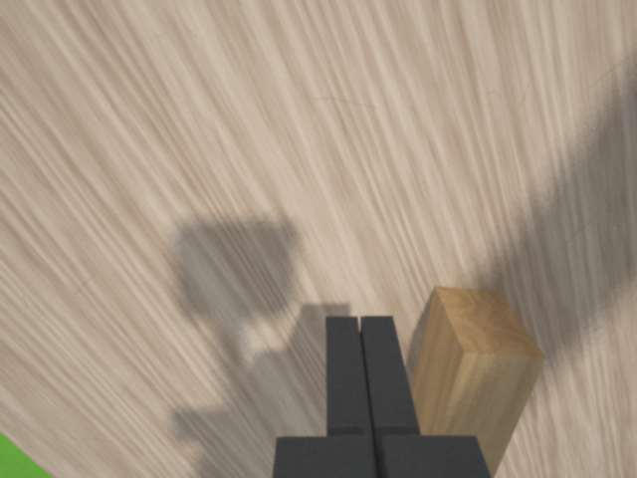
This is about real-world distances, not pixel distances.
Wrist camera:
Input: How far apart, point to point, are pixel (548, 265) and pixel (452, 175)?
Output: 63 millimeters
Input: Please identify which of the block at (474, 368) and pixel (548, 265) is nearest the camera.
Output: the block at (474, 368)
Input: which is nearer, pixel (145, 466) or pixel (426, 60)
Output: pixel (426, 60)
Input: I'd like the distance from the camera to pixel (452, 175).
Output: 163 millimeters
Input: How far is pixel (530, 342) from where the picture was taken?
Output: 157 millimeters
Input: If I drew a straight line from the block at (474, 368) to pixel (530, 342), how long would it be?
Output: 25 millimeters
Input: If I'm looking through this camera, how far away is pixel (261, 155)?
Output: 159 millimeters
